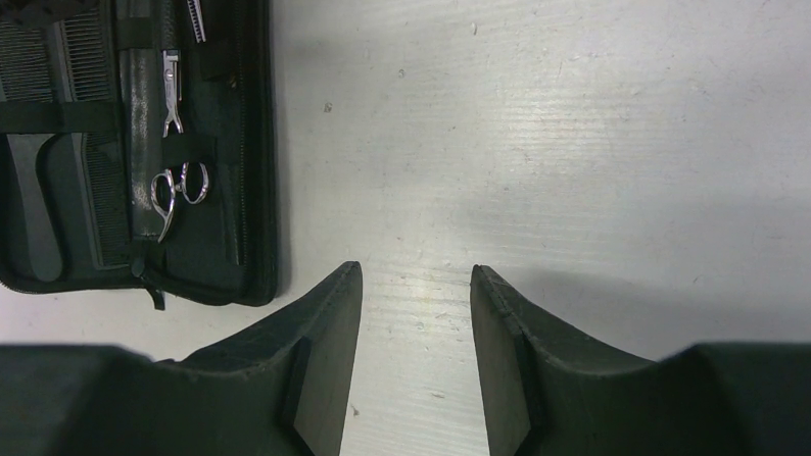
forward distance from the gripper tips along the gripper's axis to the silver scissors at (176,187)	9.4 cm.
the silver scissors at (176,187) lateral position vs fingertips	13.9 cm to the left.
